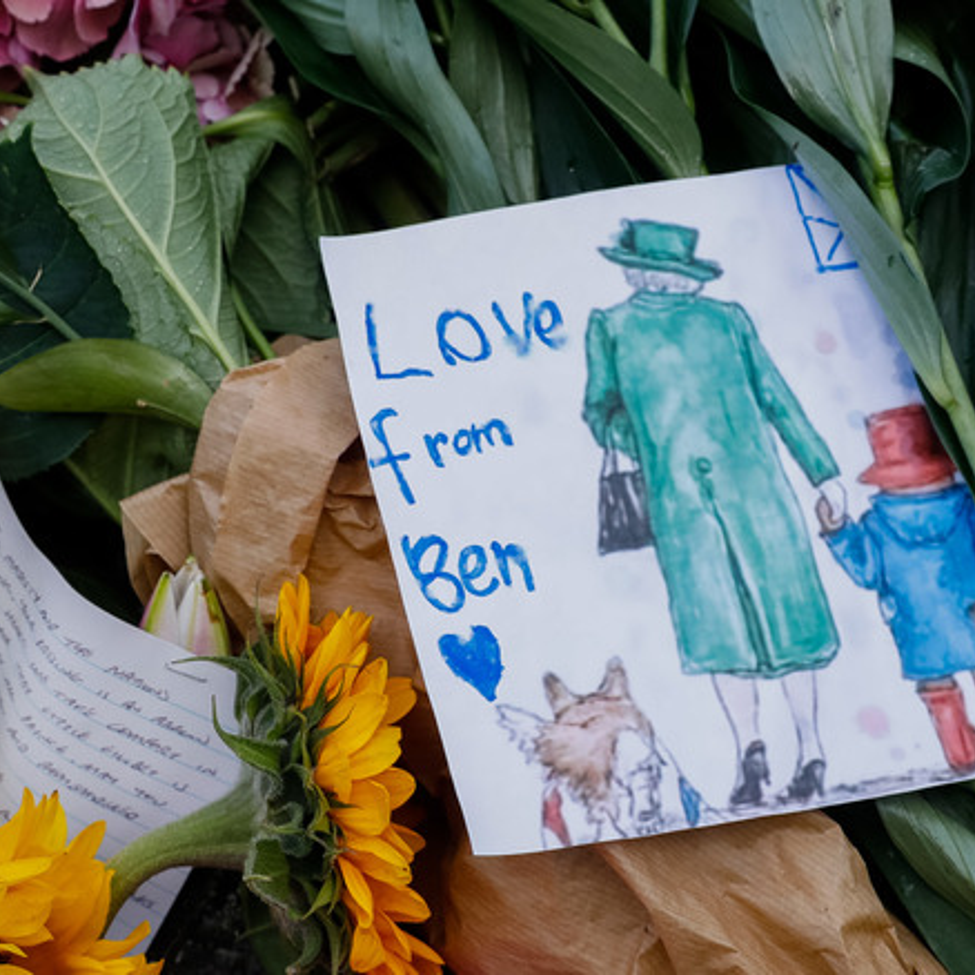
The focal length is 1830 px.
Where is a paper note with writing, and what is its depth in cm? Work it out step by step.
Pixel: (671, 515)
Edges: (430, 228), (904, 789)
Size in pixels = √((904 − 430)² + (789 − 228)²) = 734 px
Actual size ≈ 19.8 cm
Distance = focal length × actual size / size in pixels = 1830 × 19.8 / 734 = 49.4 cm
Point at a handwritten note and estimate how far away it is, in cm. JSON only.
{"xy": [72, 700], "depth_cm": 50.7}
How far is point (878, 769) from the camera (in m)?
0.482
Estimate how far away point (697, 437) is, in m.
0.500
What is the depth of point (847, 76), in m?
0.494
